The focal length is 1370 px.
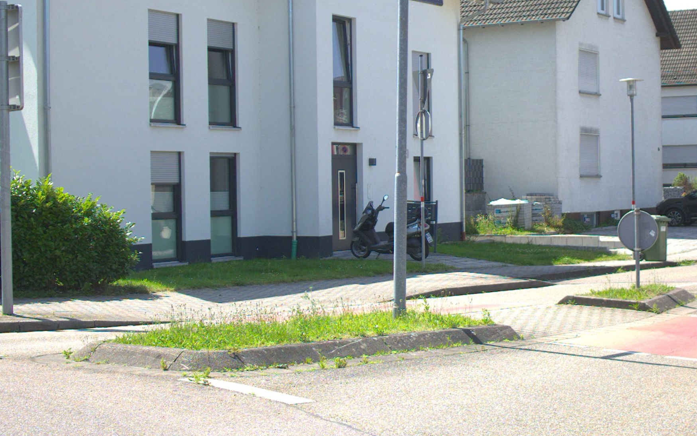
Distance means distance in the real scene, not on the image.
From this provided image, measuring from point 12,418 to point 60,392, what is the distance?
115cm

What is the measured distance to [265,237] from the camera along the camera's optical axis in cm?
3016

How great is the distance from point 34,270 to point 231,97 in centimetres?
1124

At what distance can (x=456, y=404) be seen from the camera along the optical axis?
9900 mm

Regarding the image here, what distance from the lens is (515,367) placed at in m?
12.4

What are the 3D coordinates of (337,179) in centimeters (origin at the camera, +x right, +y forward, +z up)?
(-24, 2967, 83)

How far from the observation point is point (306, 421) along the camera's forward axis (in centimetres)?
912

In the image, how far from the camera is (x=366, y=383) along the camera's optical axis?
10.9m

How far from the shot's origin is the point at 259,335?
12.4m

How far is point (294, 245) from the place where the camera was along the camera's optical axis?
30.0m

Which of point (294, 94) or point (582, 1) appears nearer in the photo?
point (294, 94)

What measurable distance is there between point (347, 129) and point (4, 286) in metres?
11.6

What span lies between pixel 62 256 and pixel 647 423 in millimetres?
12639

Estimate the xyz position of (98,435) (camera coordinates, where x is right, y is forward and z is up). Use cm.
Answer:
(-152, 834, -131)

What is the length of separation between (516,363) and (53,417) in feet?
16.9

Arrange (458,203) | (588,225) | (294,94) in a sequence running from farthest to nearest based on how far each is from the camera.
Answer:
(588,225) > (458,203) > (294,94)

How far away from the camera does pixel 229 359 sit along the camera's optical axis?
11.4 meters

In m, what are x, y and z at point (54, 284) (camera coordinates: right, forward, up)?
(-4.35, 20.26, -0.97)

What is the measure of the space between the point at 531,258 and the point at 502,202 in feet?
40.2

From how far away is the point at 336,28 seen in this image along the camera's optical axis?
97.4ft

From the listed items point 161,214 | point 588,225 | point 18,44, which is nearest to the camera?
point 18,44

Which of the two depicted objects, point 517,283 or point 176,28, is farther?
point 176,28
